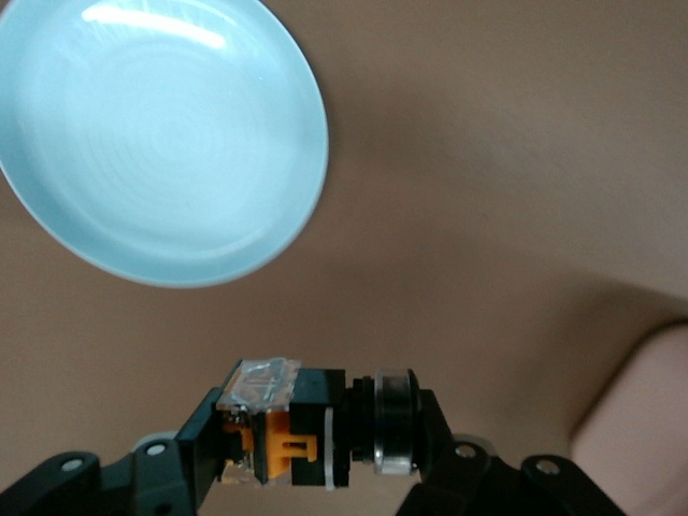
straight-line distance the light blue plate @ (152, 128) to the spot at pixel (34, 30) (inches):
3
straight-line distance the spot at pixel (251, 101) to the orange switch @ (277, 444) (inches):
8
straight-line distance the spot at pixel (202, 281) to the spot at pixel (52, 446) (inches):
8
